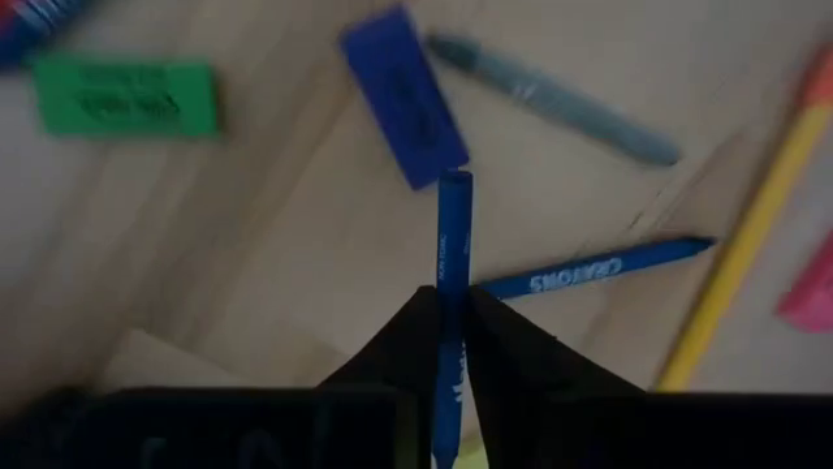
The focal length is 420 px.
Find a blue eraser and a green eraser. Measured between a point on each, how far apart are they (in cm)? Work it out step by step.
Blue eraser: pixel (380, 44), depth ≈ 11.7 cm
Green eraser: pixel (102, 97), depth ≈ 11.2 cm
Gap across the image ≈ 7.6 cm
Depth gap = 11.7 - 11.2 = 0.5 cm
Total distance = sqrt(gap across the image^2 + depth gap^2) = sqrt(7.6^2 + 0.5^2) = 7.6 cm
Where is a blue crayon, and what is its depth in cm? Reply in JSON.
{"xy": [603, 266], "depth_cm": 14.3}
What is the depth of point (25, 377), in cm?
13.4
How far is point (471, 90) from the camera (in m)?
0.13
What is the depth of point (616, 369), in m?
0.16
